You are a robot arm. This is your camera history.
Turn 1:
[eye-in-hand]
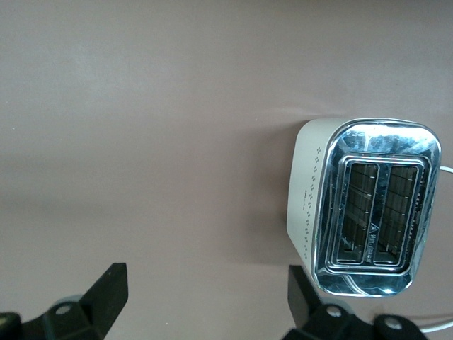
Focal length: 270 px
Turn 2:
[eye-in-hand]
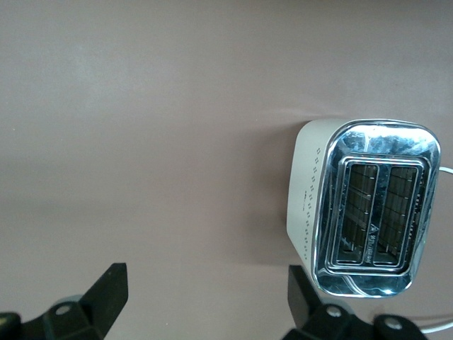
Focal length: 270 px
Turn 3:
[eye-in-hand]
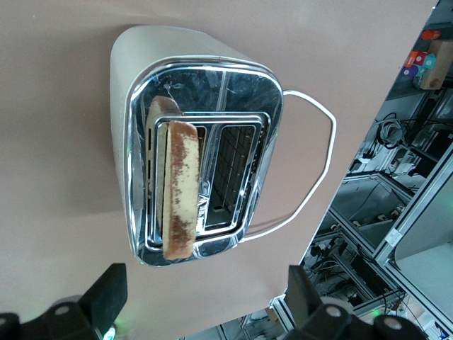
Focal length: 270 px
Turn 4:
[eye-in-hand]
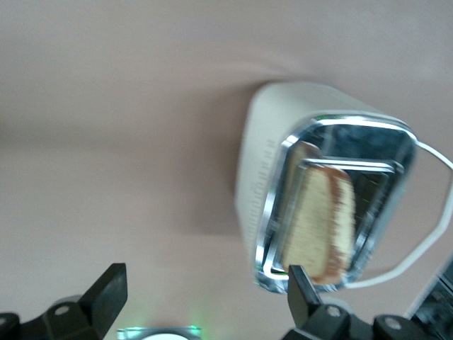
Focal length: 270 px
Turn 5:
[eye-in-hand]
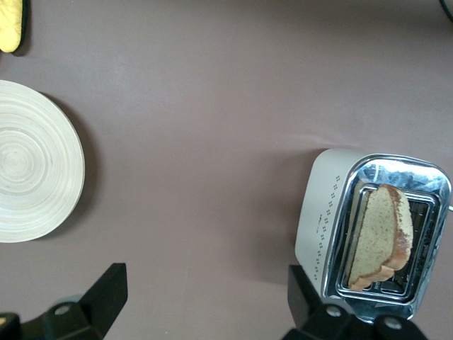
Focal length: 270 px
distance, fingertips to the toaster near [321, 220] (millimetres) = 318
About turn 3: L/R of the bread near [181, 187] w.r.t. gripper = left
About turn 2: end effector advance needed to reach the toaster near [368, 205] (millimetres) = 198
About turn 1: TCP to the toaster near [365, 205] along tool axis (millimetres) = 202
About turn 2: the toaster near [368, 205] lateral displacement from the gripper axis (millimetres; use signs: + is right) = +200
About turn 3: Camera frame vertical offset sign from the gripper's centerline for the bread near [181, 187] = up
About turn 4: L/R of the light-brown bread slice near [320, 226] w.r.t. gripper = right
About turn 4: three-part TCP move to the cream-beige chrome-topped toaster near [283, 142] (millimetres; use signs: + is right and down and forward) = [+65, -76, +111]
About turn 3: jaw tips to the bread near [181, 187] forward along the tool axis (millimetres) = 22
